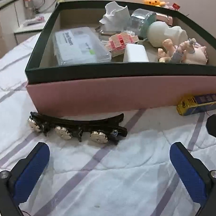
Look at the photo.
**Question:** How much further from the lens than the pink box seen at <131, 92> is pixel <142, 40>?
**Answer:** 4.4 in.

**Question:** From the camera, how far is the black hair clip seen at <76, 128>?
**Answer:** 4.9 in.

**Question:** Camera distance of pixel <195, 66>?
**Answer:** 4.5 in.

